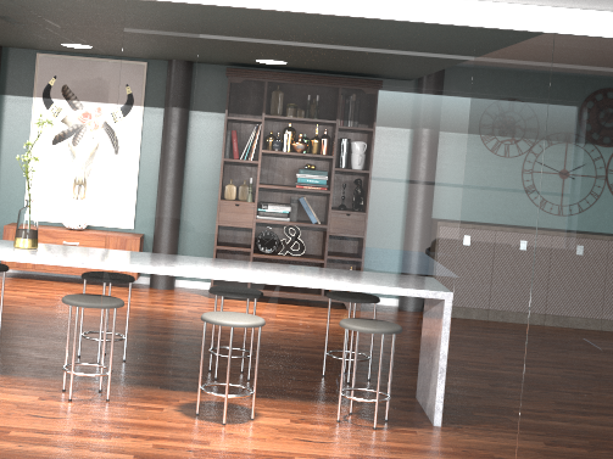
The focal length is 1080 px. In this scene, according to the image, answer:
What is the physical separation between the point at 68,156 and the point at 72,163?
74 millimetres

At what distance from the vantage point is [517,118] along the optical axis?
3928mm

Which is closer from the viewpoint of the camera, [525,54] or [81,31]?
[525,54]

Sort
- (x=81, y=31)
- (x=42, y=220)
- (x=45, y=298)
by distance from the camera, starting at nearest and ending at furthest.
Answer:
(x=81, y=31), (x=45, y=298), (x=42, y=220)

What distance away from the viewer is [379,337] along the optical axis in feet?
13.0

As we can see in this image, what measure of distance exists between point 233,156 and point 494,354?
3.88 feet

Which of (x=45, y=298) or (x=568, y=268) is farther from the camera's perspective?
(x=45, y=298)

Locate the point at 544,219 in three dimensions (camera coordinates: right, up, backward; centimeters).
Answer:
(85, 4, -396)

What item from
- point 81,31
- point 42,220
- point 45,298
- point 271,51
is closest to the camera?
point 271,51

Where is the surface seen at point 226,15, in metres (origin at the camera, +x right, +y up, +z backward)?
(-0.29, 0.77, -3.84)

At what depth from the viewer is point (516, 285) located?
3.98 m

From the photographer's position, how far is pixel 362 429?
3997 mm

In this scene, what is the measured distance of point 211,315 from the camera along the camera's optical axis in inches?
155

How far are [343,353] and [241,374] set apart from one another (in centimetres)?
37

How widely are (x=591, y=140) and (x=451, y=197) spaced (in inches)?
21.3

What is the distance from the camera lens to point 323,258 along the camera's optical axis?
155 inches

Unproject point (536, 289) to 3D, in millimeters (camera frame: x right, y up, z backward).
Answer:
(826, -212, -3984)

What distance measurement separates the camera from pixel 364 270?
395cm

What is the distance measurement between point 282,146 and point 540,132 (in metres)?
0.93

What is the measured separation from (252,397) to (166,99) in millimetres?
1128

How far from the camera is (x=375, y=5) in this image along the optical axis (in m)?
3.85

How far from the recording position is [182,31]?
3.85 m

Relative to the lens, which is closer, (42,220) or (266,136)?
(266,136)
